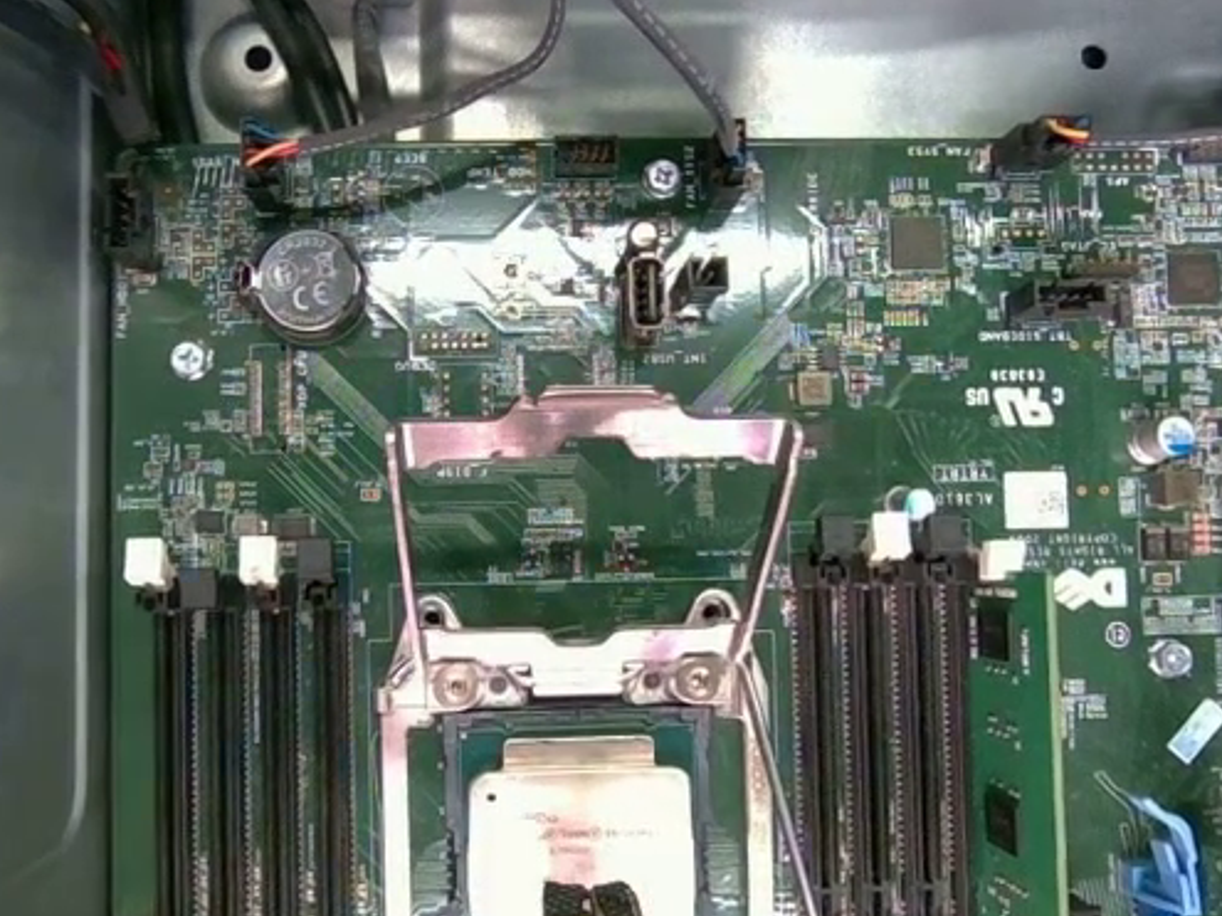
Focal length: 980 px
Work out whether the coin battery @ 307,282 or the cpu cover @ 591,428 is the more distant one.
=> coin battery
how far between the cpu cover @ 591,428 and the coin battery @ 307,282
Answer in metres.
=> 0.079
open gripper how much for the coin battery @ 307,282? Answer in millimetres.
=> 22
